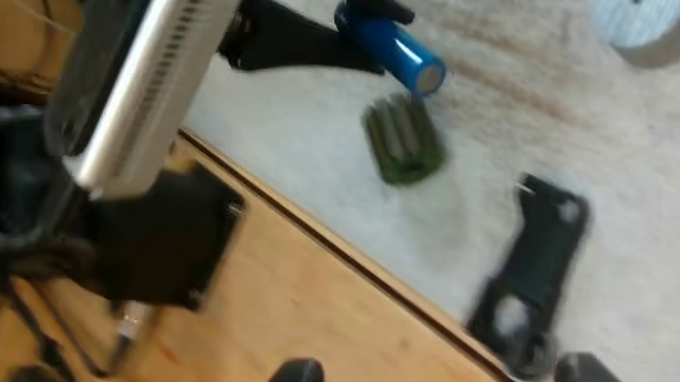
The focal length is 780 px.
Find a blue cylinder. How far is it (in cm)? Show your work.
Position in the image: (406, 59)
Edges: (377, 61), (402, 30)
Apparent span = √((402 − 377)² + (61 − 30)²) = 40 px
True span ≈ 1.7 cm
Depth = focal length × true span / apparent span = 780 × 1.7 / 40 = 33.1 cm
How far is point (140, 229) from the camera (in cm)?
51.9
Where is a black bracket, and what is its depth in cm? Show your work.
Position in the image: (512, 318)
Edges: (503, 363), (565, 191)
Apparent span = √((565 − 503)² + (363 − 191)²) = 183 px
True span ≈ 9.3 cm
Depth = focal length × true span / apparent span = 780 × 9.3 / 183 = 39.6 cm
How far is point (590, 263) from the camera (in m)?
0.394
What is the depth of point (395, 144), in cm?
44.5
